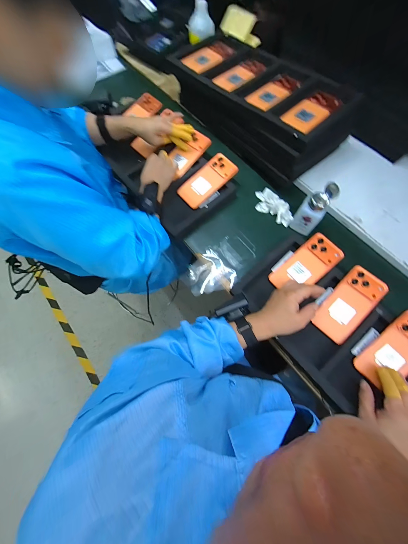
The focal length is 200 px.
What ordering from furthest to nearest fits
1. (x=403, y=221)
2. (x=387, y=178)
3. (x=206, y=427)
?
(x=387, y=178) > (x=403, y=221) > (x=206, y=427)

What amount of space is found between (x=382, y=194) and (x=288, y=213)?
290 mm

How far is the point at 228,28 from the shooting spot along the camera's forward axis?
674mm

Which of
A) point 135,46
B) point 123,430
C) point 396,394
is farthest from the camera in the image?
point 135,46

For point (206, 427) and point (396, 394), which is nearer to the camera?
point (206, 427)

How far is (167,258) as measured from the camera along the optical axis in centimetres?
72.8

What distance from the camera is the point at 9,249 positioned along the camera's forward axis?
32.7cm

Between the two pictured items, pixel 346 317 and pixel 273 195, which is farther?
pixel 273 195

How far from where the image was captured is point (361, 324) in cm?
44.0

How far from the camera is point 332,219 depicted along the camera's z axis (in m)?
0.54

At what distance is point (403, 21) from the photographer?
2.238ft

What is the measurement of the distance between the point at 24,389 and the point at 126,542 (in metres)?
1.36

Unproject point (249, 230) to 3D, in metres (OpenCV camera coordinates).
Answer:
(0.123, -0.111, 0.550)

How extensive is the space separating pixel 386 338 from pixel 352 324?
0.07 metres

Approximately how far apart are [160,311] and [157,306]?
3.6cm

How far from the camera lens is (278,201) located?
0.56 meters

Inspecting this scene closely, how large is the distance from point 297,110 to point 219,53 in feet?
1.07

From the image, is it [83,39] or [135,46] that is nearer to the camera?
[83,39]

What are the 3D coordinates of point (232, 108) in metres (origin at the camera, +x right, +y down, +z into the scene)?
(0.074, -0.414, 0.521)

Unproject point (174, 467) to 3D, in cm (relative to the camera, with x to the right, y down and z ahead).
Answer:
(-2.3, 15.6, 16.3)

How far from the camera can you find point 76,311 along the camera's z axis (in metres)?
1.19

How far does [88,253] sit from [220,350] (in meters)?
0.29

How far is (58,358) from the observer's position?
1100 millimetres
